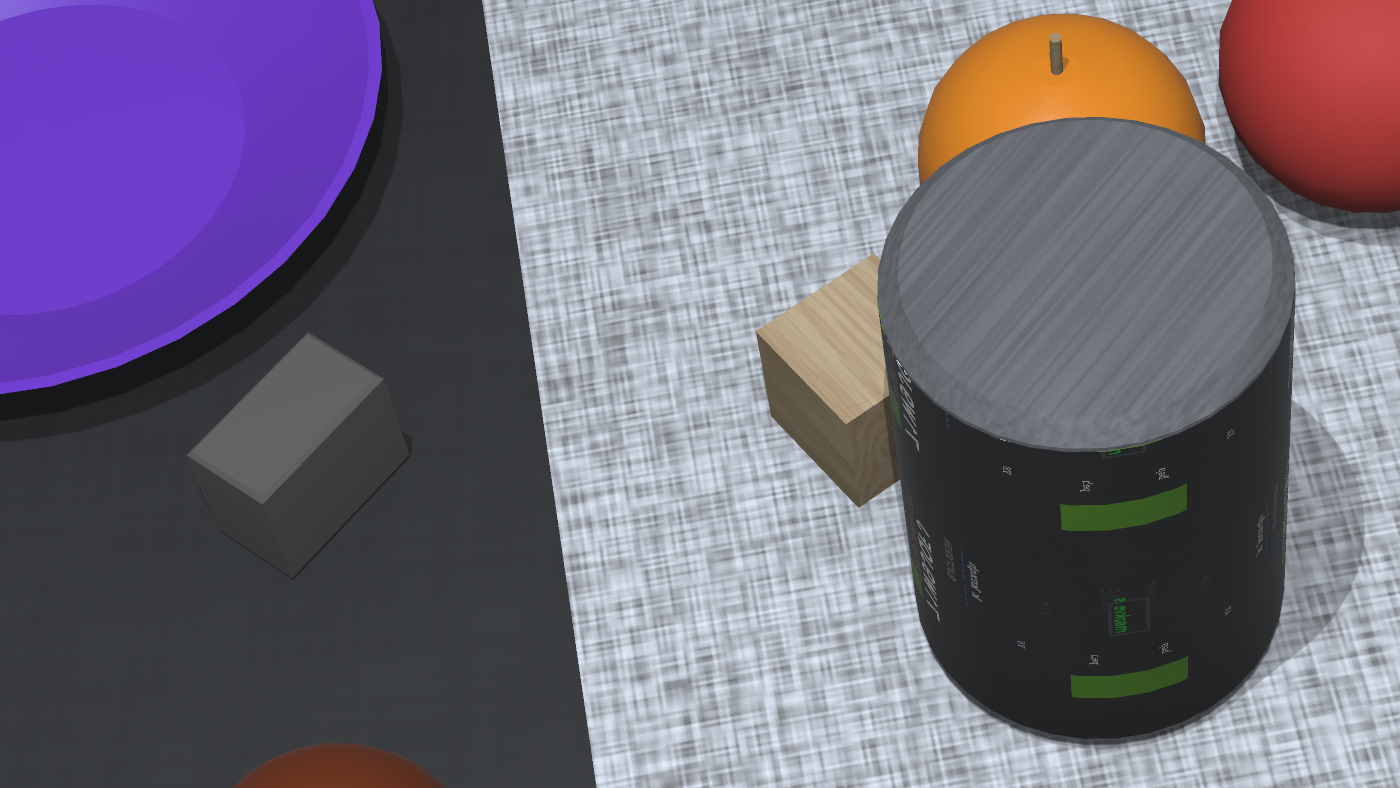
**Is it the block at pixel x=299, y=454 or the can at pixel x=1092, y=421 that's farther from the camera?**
The block.

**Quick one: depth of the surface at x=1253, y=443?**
60.2 centimetres.

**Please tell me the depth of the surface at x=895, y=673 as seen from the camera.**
68.3 centimetres.

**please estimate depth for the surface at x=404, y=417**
73.5 centimetres.

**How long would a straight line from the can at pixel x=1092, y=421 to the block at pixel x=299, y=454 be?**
18.9 centimetres.

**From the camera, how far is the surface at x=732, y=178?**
76.2 centimetres.

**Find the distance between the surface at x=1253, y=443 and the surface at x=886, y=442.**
11.2 centimetres.

